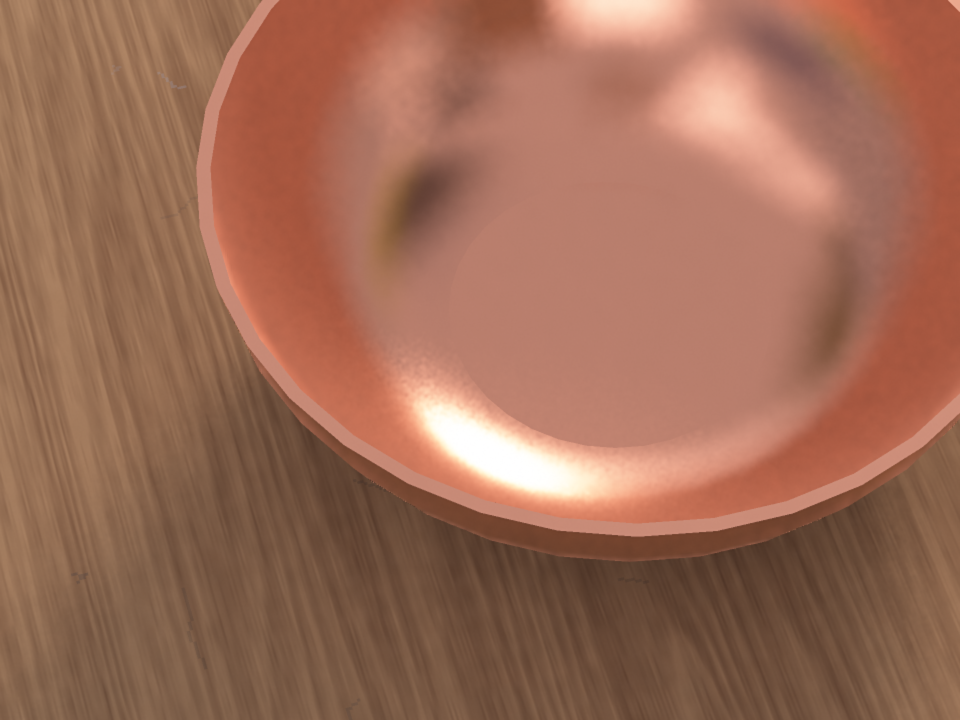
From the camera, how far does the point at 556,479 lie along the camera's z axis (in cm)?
71.2

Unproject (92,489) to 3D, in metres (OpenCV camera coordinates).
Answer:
(-0.084, 0.028, 0.715)

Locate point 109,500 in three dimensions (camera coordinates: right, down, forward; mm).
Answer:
(-80, 30, 713)

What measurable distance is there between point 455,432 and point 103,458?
0.254 ft

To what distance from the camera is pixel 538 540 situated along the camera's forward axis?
2.146 ft

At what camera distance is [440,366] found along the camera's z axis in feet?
2.390

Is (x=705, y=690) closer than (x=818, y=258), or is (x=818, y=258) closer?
(x=705, y=690)

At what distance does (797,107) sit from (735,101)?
0.015 meters

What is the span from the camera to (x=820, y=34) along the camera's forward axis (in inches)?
29.56

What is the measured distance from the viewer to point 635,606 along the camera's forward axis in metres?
0.701

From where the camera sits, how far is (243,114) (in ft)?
2.345

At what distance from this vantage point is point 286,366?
2.274ft

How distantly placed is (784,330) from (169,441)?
13.9 cm

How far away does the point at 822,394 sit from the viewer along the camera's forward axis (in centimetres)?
72.3

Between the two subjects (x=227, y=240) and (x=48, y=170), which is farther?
(x=48, y=170)

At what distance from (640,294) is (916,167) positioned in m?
0.068
